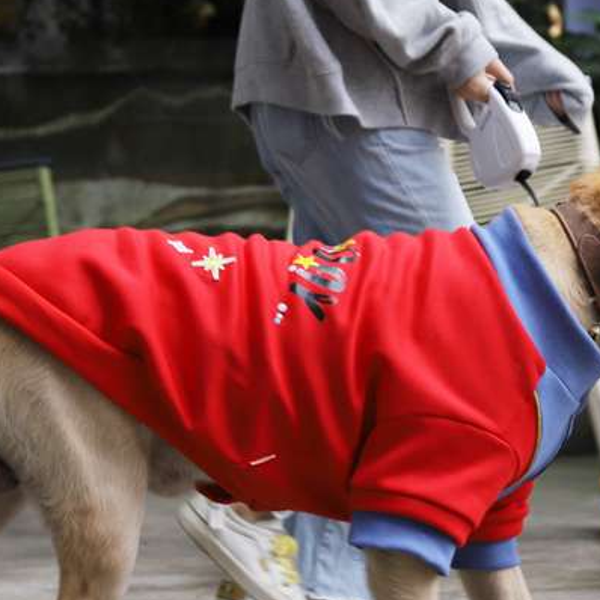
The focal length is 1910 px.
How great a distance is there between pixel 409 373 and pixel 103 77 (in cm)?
614

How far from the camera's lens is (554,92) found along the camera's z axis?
4.19m

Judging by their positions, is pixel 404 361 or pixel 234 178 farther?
pixel 234 178

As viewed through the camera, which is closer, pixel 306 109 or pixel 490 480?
pixel 490 480

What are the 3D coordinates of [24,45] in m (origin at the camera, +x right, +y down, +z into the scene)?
(-1.28, -1.18, 8.92)

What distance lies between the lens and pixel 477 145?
3904 mm

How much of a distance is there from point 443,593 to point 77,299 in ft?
6.54

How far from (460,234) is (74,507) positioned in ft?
2.52

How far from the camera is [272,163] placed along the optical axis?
411cm

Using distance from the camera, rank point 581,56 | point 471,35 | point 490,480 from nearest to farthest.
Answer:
point 490,480 < point 471,35 < point 581,56

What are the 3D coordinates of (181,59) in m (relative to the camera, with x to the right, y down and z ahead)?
(-0.55, -1.11, 8.91)

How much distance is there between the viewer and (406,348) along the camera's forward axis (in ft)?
9.70

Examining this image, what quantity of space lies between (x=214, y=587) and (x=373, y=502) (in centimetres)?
213

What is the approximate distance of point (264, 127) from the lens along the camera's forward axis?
160 inches

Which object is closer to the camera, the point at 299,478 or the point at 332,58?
the point at 299,478

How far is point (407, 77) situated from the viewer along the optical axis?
3.95 m

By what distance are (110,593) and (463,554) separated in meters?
0.61

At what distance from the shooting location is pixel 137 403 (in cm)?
300

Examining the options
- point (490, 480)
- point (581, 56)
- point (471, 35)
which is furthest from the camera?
point (581, 56)

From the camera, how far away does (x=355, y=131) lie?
12.9 ft

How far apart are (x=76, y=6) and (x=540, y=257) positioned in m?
6.28

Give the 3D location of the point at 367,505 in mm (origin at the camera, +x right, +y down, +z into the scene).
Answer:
(103, 316, 2925)

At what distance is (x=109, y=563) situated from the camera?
2.96m
